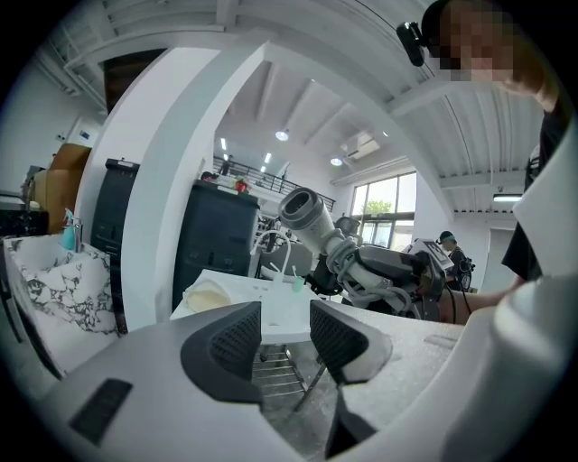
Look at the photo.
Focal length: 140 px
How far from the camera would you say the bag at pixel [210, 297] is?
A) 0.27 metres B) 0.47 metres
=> B)
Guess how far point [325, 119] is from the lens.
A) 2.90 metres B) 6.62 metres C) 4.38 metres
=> C)
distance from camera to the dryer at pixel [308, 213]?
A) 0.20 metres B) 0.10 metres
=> A)
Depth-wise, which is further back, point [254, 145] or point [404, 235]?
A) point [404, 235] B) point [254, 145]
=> B)
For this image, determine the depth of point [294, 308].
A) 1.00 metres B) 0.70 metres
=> B)
